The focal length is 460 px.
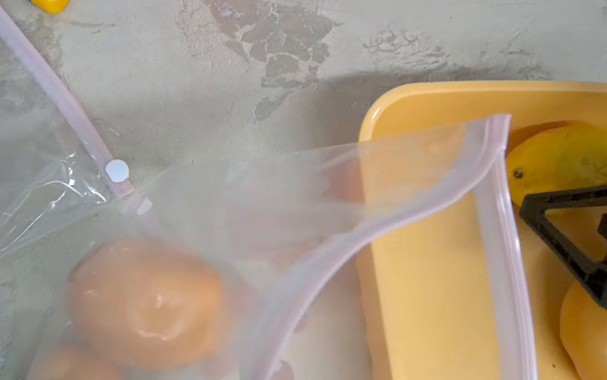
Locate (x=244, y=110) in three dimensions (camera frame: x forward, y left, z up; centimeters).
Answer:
(35.6, 4.9, 5.9)

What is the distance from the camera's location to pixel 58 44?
33.4 cm

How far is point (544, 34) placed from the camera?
468 millimetres

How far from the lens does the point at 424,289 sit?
1.102 feet

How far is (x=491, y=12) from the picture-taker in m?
0.46

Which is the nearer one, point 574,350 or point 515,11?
point 574,350

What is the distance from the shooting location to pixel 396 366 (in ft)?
0.80

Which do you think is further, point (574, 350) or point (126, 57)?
point (126, 57)

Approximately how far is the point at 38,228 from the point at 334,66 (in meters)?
0.26

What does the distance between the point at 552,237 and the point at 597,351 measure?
0.226 ft

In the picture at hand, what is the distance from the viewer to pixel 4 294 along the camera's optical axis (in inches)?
10.69

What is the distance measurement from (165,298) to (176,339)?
0.02 meters

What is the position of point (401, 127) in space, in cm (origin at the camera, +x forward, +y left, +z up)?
(33.2, -6.5, 4.1)

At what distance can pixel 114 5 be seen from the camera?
1.172 feet

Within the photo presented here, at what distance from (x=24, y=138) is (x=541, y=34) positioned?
46.5cm

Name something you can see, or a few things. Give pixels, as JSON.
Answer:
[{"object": "bag", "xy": [323, 209]}, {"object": "tray", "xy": [402, 340]}]

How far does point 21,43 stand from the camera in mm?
323

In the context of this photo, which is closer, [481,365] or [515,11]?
[481,365]
